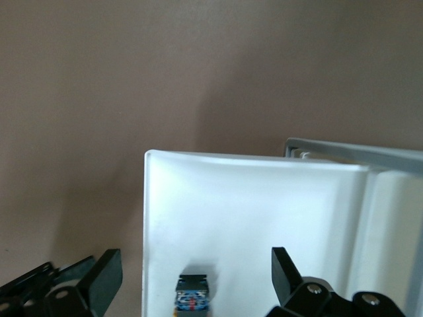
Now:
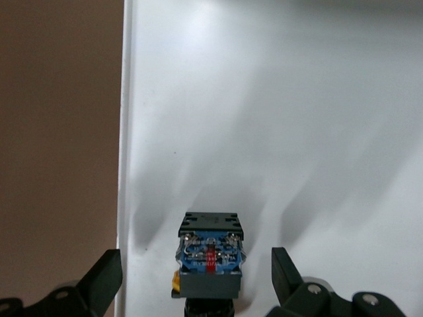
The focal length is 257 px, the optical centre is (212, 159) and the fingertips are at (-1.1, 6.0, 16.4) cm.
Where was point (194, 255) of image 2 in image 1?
[183, 302]
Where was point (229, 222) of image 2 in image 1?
[202, 282]
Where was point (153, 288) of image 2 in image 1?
out of view
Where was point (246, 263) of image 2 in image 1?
[210, 305]
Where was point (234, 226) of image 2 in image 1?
[203, 285]
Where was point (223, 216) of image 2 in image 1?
[198, 278]
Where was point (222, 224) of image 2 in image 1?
[198, 283]
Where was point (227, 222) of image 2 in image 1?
[200, 282]
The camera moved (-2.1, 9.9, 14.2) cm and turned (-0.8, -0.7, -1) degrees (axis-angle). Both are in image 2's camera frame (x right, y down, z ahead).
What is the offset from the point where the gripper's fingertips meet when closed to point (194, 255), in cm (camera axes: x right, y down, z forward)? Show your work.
Match in image 1: (183, 302)
Lens distortion: small
Corrected for the turn = (183, 302) rotated by (0.8, 0.7, 1) degrees = (184, 297)
Shift in y = 297 − 255 = 42 px
Pixels from centre = 297 − 159 = 138 px
Depth = (focal length × move down − pixels from centre × move ahead) / shift = (257 × 9.9 − 138 × 14.2) / 42 = (2544.3 − 1959.6) / 42 = 584.7 / 42 = 13.9 cm
Right of the camera = (x − centre x) × depth / focal length = (194 − 212) × 13.9 / 257 = -1.0 cm
Down from the camera = (y − centre y) × depth / focal length = (255 − 159) × 13.9 / 257 = 5.2 cm
Offset = (right, down, depth) − fingertips = (-1.0, 5.2, 13.9) − (-1.1, 6.0, 16.4) = (0.1, -0.8, -2.5) cm
Between the fingers? maybe
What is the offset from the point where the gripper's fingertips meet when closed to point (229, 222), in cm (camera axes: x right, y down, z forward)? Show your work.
Match in image 1: (202, 282)
Lens distortion: small
Corrected for the turn = (202, 282) rotated by (0.8, 0.7, 1) degrees = (203, 277)
Shift in y = 277 − 222 = 55 px
Pixels from centre = 277 − 159 = 118 px
Depth = (focal length × move down − pixels from centre × move ahead) / shift = (257 × 9.9 − 118 × 14.2) / 55 = (2544.3 − 1675.6) / 55 = 868.7 / 55 = 15.8 cm
Right of the camera = (x − centre x) × depth / focal length = (229 − 212) × 15.8 / 257 = 1.0 cm
Down from the camera = (y − centre y) × depth / focal length = (222 − 159) × 15.8 / 257 = 3.9 cm
Offset = (right, down, depth) − fingertips = (1.0, 3.9, 15.8) − (-1.1, 6.0, 16.4) = (2.1, -2.1, -0.6) cm
Between the fingers? no
